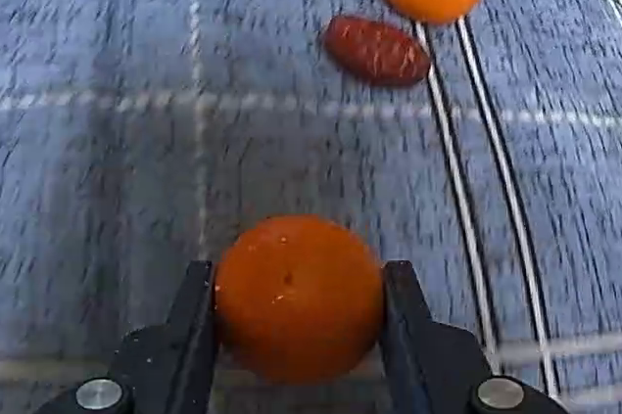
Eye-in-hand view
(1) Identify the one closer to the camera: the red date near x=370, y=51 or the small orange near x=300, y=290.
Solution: the small orange
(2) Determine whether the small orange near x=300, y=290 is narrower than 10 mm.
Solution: no
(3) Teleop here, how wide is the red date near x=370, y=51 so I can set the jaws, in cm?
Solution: 2 cm
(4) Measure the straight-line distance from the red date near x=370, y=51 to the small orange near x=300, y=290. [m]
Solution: 0.08 m
